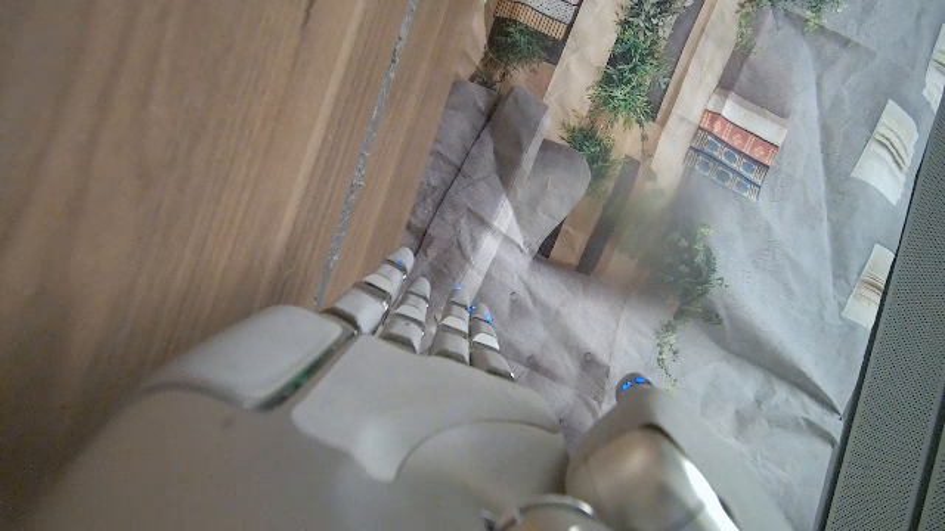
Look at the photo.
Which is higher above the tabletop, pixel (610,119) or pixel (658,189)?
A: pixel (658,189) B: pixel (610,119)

A: pixel (658,189)

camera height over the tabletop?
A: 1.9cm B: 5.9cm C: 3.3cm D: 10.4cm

D: 10.4cm

